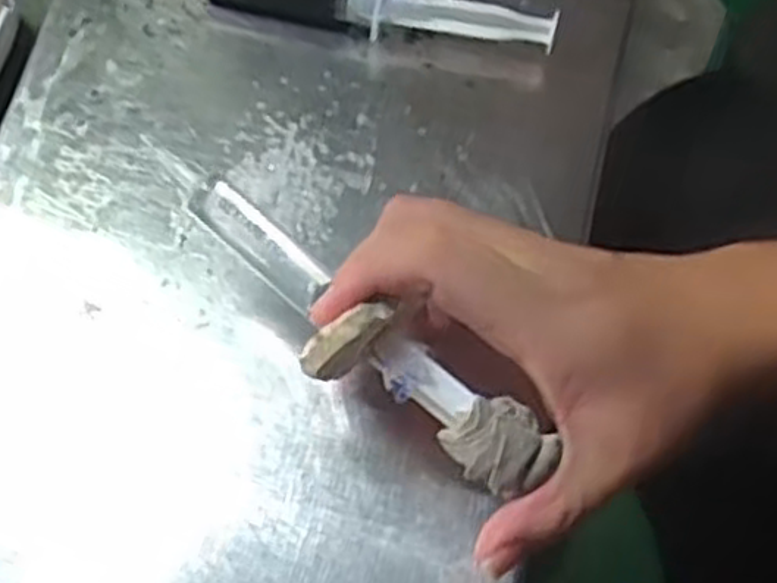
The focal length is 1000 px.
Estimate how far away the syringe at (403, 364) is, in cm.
30.9
